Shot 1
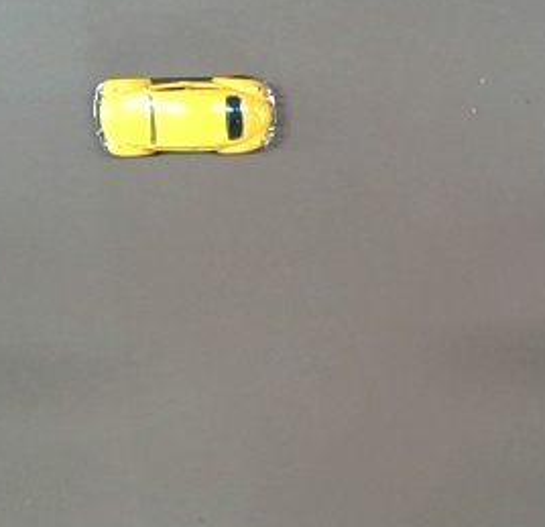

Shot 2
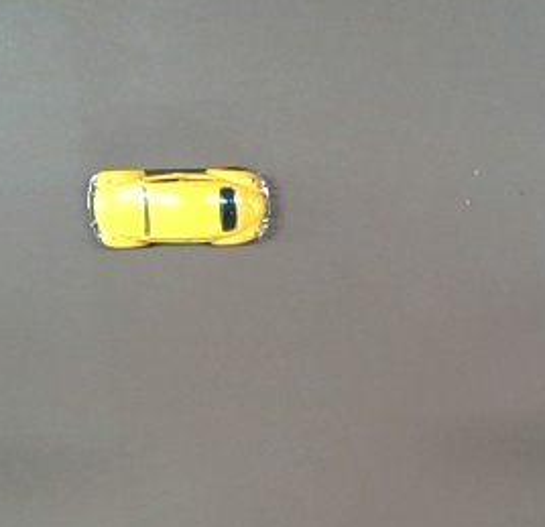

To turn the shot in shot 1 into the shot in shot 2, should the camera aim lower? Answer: no
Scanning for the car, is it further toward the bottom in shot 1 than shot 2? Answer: no
